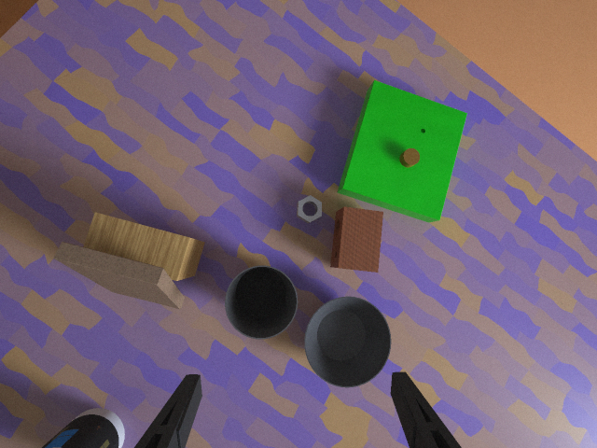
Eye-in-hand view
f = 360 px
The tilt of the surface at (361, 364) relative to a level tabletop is 58°.
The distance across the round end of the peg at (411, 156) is 18 millimeters.
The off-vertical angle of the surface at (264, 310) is 90°.
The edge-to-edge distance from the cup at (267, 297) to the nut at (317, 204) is 62 millimeters.
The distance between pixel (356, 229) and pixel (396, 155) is 96 millimeters.
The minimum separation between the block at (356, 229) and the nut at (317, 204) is 18 millimeters.
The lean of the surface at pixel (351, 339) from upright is 90°.
